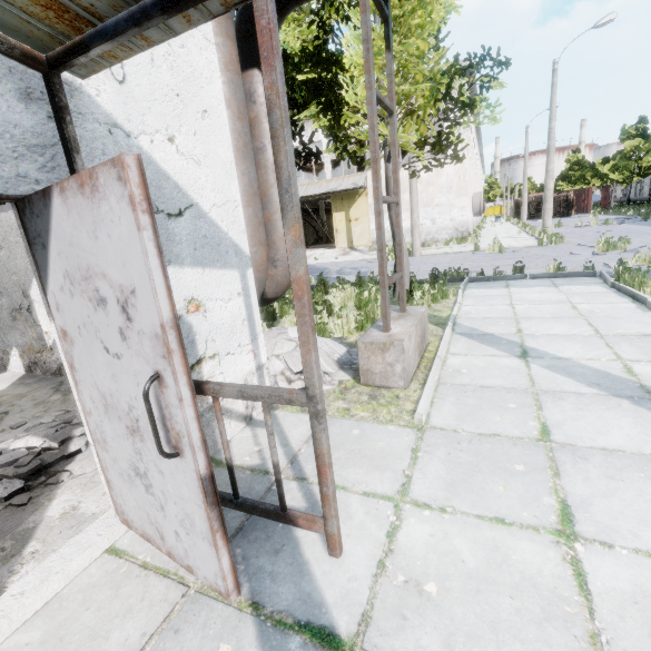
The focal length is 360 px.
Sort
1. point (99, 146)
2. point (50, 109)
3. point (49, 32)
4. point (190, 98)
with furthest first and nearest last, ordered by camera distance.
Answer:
1. point (190, 98)
2. point (99, 146)
3. point (50, 109)
4. point (49, 32)

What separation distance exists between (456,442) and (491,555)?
44.5 inches

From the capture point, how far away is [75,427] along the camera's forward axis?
364 centimetres

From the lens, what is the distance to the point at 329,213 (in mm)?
48689

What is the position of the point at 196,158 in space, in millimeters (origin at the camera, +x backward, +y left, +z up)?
(-3156, 1149, 1481)

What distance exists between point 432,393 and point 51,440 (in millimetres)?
3947

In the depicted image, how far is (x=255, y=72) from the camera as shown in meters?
4.94

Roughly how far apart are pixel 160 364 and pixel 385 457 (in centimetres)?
215

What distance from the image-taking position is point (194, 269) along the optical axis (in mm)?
3133

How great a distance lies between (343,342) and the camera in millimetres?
6230

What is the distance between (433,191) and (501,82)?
1551cm

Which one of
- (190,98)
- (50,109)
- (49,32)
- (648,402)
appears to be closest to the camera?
(49,32)

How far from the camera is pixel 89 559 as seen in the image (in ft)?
7.52

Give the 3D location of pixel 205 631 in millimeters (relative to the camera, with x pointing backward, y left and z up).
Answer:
(-1818, 625, -1587)

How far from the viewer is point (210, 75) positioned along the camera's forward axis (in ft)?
10.9

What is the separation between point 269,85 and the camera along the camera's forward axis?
151 cm

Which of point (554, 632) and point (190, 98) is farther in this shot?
point (190, 98)

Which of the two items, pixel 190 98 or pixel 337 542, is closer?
pixel 337 542

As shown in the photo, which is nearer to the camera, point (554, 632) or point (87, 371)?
point (554, 632)

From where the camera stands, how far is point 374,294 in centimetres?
850

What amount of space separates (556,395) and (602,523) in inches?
68.6

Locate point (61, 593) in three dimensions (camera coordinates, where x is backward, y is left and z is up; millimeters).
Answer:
(-2106, 1596, -1621)

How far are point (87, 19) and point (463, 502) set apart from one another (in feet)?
11.6
